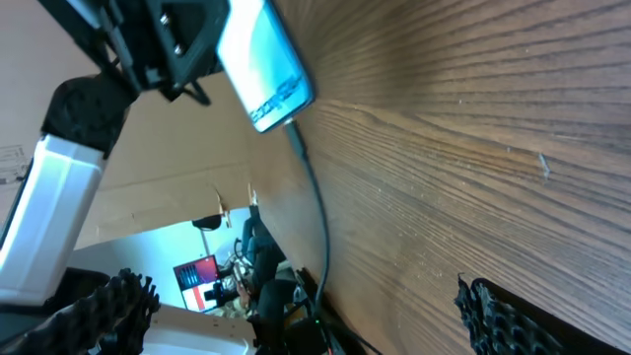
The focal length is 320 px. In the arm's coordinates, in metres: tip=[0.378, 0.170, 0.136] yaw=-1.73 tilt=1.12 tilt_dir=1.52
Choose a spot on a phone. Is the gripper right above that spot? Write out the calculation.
Phone: at (257, 54)
Spot straight below the gripper: (595, 183)
Error right in the picture: about -0.133 m
Error up in the picture: about 0.046 m
Picture right, in the arm's axes = (cos(yaw), sin(yaw)) = (cos(-1.73), sin(-1.73)) = (-0.159, -0.987)
Picture up, in the arm's axes = (-sin(yaw), cos(yaw)) = (0.987, -0.159)
Move = error right * picture right + error up * picture up = -0.133 * (-0.159, -0.987) + 0.046 * (0.987, -0.159) = (0.067, 0.124) m
Target = tip + move = (0.378, 0.170) + (0.067, 0.124) = (0.445, 0.294) m
Distance to move = sqrt(0.067^2 + 0.124^2) = 0.141 m
Lined up (within 0.02 m)? 0.141 >= 0.02, so no
